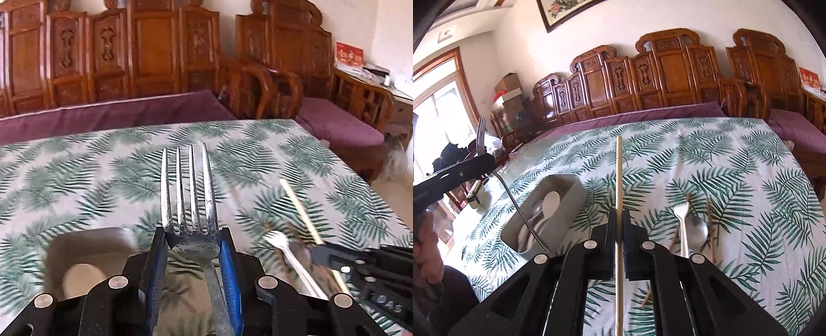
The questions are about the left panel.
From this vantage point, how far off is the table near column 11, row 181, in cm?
43.6 cm.
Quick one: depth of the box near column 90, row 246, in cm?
30.6 cm.
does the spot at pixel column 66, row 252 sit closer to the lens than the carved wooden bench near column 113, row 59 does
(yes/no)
Yes.
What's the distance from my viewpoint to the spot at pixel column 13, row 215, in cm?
35.7 cm.
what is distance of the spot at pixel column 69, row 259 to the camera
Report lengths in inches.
11.6 in.
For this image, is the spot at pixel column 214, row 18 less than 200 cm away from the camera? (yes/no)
Yes.
